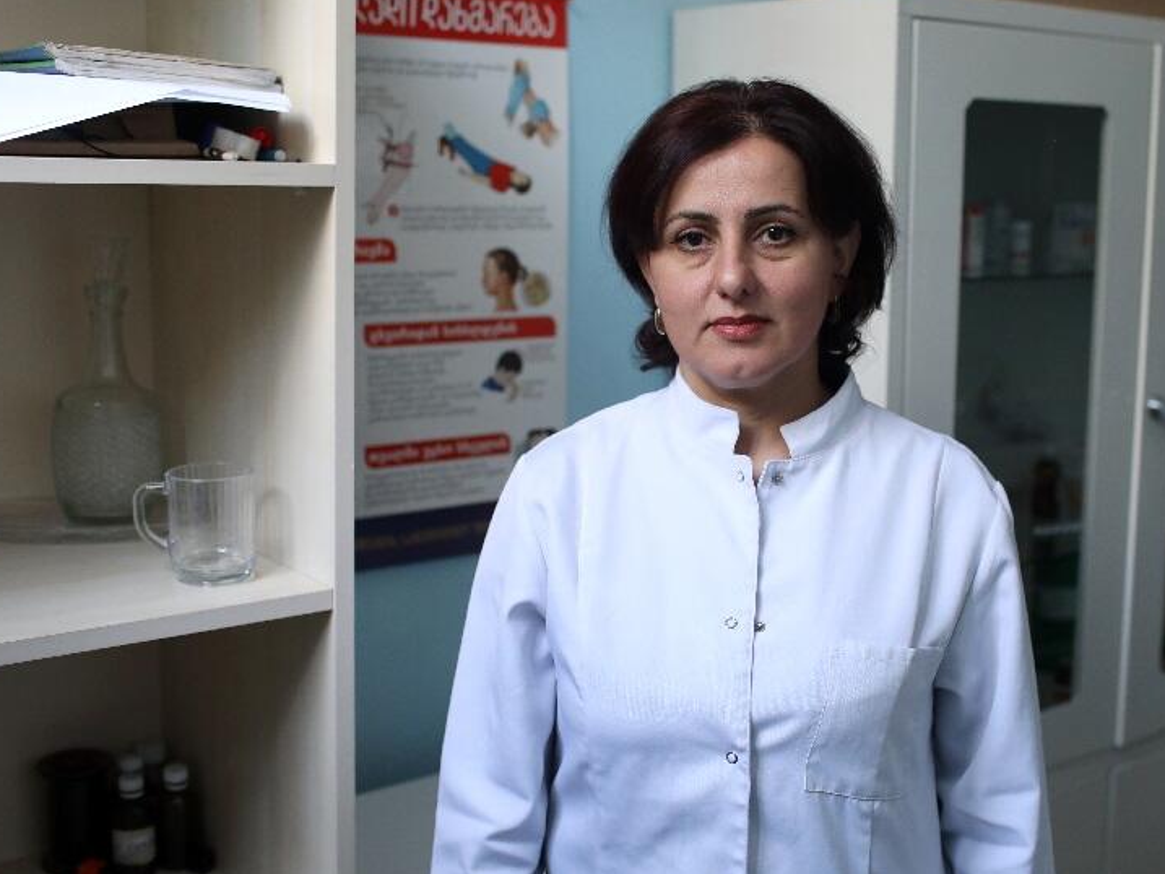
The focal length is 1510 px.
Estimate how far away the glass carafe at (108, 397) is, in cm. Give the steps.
Endpoints: (108, 241), (129, 522)
Physical size ≈ 27.9 cm
Size in the image = sqrt((129 - 108)^2 + (522 - 241)^2) = 282 px
Depth = focal length * physical size / size in the image = 1510 * 27.9 / 282 = 149.4 cm
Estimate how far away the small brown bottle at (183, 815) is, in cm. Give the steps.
Endpoints: (179, 759), (182, 871)
Physical size ≈ 11.7 cm
Size in the image = sqrt((182 - 179)^2 + (871 - 759)^2) = 112 px
Depth = focal length * physical size / size in the image = 1510 * 11.7 / 112 = 157.7 cm
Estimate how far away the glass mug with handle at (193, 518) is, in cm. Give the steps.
Endpoints: (132, 524), (256, 524)
Physical size ≈ 11.4 cm
Size in the image = 256 - 132 = 124 px
Depth = focal length * physical size / size in the image = 1510 * 11.4 / 124 = 138.8 cm
